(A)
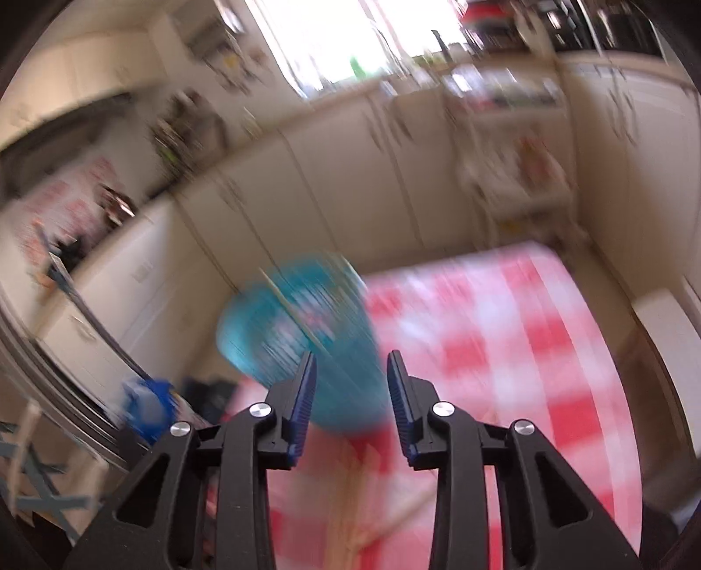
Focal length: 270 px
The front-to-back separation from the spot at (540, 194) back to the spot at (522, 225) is 10.9 cm.
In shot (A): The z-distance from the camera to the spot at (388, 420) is 27.7 cm.
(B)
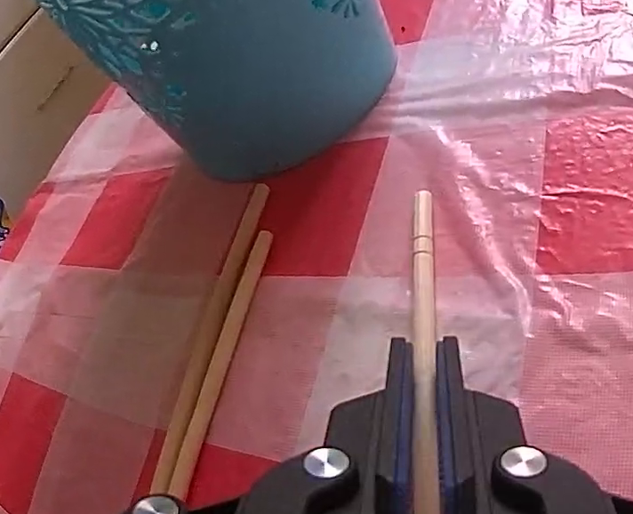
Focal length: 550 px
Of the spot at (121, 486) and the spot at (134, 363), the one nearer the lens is the spot at (121, 486).
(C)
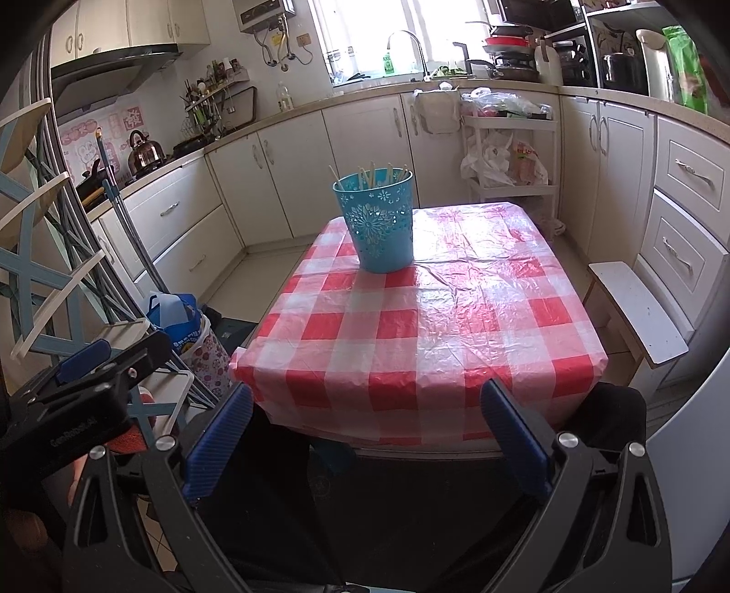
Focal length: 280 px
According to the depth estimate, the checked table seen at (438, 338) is 35.1 cm from the camera.
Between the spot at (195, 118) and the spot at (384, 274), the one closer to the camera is the spot at (384, 274).
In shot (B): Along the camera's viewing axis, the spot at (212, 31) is 15.6 cm out.
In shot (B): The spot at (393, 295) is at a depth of 14.9 cm.
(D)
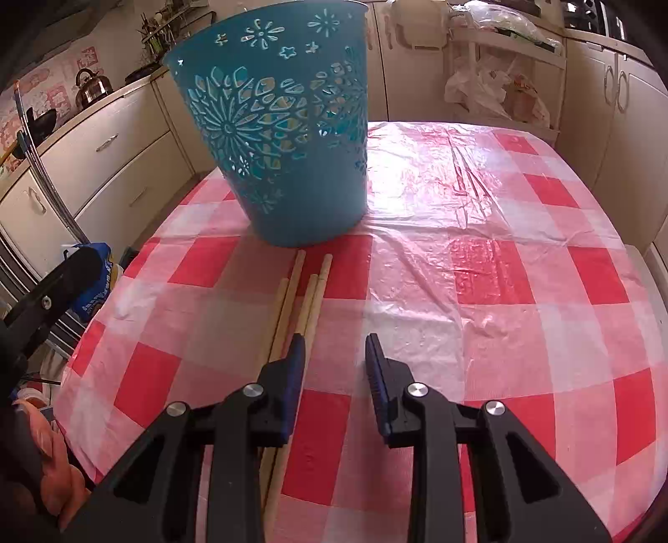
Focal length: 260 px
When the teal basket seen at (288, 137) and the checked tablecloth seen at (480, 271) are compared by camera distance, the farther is the checked tablecloth.
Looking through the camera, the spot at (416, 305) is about 14.2 cm away.
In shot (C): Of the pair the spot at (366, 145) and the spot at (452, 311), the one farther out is the spot at (366, 145).
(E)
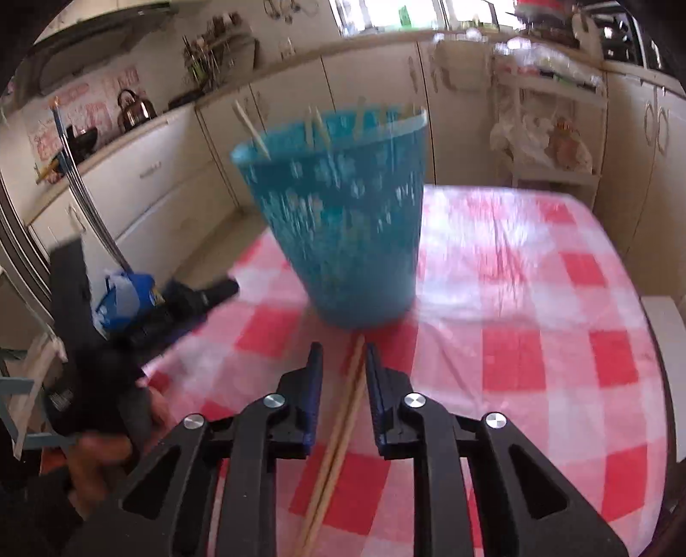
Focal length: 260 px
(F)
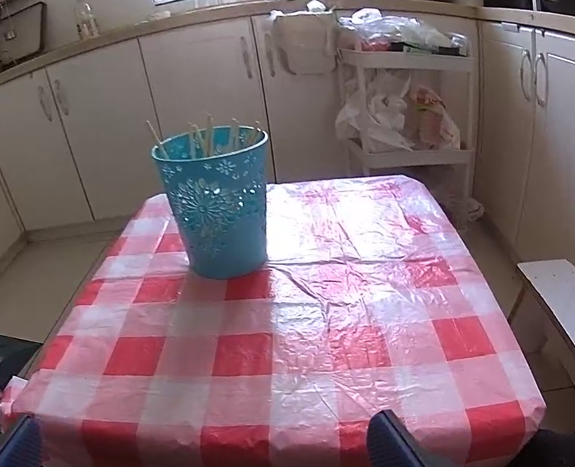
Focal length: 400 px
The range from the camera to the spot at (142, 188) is 143.2 cm.
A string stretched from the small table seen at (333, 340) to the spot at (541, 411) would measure 21.6 cm.
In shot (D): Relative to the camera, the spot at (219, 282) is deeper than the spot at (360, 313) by 3.3 cm.
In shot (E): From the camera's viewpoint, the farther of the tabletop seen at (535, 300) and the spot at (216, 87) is the spot at (216, 87).
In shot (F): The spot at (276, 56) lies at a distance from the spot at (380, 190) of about 74.9 cm.
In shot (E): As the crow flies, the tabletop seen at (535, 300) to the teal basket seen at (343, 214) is 19.7 cm.
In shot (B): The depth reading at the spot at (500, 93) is 17.2 cm.
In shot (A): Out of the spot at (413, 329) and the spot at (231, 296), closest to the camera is the spot at (413, 329).
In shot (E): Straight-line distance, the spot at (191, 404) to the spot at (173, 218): 117.9 cm.
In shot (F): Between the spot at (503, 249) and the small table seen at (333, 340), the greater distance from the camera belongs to the spot at (503, 249).
